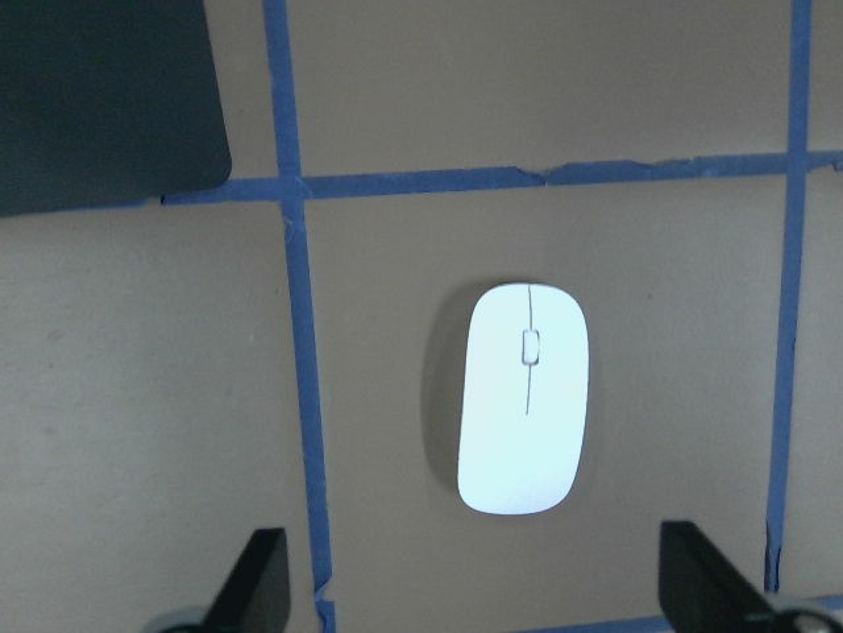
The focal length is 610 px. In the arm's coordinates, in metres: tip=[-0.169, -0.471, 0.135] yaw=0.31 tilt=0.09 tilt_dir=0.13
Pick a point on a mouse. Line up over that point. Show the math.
Mouse: at (524, 388)
Where the gripper would land: (424, 399)
Offset right in the image ≈ 0.045 m
Offset up in the image ≈ 0.009 m
Image right, in the arm's axes = (cos(yaw), sin(yaw)) = (cos(0.31), sin(0.31)) = (0.952, 0.305)
Image up, in the arm's axes = (-sin(yaw), cos(yaw)) = (-0.305, 0.952)
Move = offset right · image right + offset up · image up = 0.045 · (0.952, 0.305) + 0.009 · (-0.305, 0.952) = (0.040, 0.022) m
Goal = tip + move = (-0.169, -0.471) + (0.040, 0.022) = (-0.129, -0.449) m
Distance to move = √(0.040² + 0.022²) = 0.046 m
Already lined up (within 0.02 m)? 0.046 ≥ 0.02, so no
